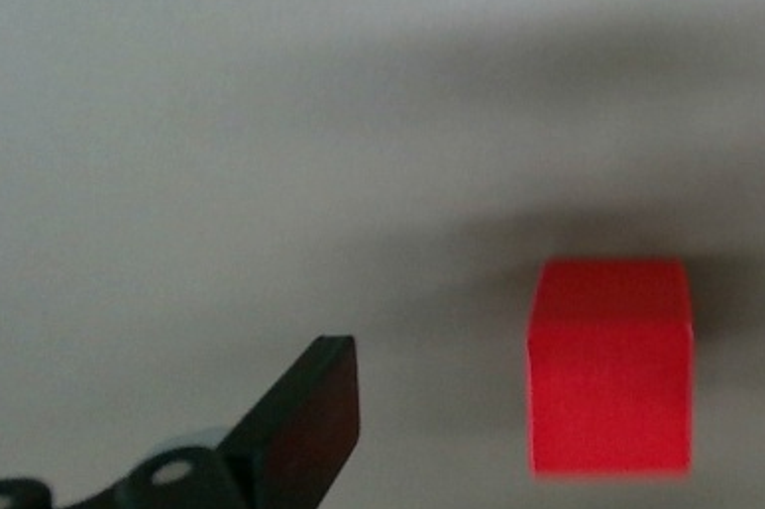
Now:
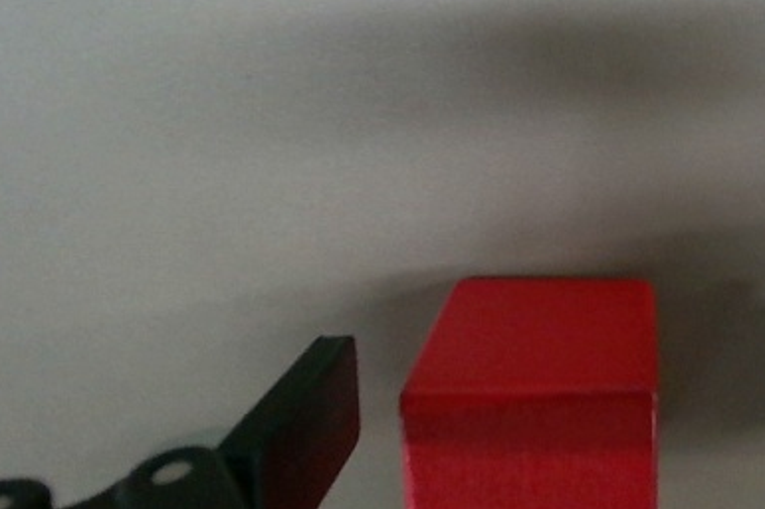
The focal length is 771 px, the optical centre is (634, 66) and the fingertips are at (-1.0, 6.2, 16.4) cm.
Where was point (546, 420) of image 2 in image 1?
[619, 357]
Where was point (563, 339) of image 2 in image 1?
[626, 304]
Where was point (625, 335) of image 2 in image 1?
[668, 300]
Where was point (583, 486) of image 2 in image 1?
[643, 401]
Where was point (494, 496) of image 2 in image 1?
[585, 413]
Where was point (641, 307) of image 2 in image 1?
[677, 281]
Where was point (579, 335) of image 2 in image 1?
[637, 301]
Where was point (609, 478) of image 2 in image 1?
[661, 395]
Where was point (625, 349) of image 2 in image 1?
[669, 305]
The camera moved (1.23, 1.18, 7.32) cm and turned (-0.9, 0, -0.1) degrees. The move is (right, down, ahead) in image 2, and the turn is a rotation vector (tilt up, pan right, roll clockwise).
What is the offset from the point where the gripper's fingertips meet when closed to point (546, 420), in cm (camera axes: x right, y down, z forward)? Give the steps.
Match in image 1: (619, 357)
Lens distortion: small
Without the rotation = (619, 357) rotated by (0.9, 0, 0.1) degrees = (619, 343)
Disparity in y = 343 - 420 = -77 px
Pixels from centre = 343 - 66 = 277 px
Depth = (focal length * move down - pixels from centre * move ahead) / disparity = (771 * 1.18 - 277 * 7.32) / (-77) = (909.78 - 2027.64) / (-77) = -1117.86 / (-77) = 14.5 cm
Right of the camera = (x - centre x) * depth / focal length = (546 - 634) * 14.5 / 771 = -1.7 cm
Down from the camera = (y - centre y) * depth / focal length = (420 - 66) * 14.5 / 771 = 6.7 cm
Offset = (right, down, depth) - fingertips = (-1.7, 6.7, 14.5) - (-1.0, 6.2, 16.4) = (-0.7, 0.5, -1.9) cm
If I closed now, would that point be between the fingertips? yes
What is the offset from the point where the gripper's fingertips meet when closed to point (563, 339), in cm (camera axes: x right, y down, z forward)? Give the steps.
Match in image 1: (626, 304)
Lens distortion: small
Without the rotation = (626, 304) rotated by (0.9, 0, 0.1) degrees = (626, 291)
Disparity in x = 626 - 563 = 63 px
Pixels from centre = 626 - 634 = -8 px
Depth = (focal length * move right - pixels from centre * move ahead) / disparity = (771 * 1.23 - (-8) * 7.32) / 63 = (948.33 - (-58.56)) / 63 = 1006.89 / 63 = 16.0 cm
Right of the camera = (x - centre x) * depth / focal length = (563 - 634) * 16.0 / 771 = -1.5 cm
Down from the camera = (y - centre y) * depth / focal length = (339 - 66) * 16.0 / 771 = 5.7 cm
Offset = (right, down, depth) - fingertips = (-1.5, 5.7, 16.0) - (-1.0, 6.2, 16.4) = (-0.5, -0.5, -0.4) cm
If I closed now, would that point be between the fingertips? yes
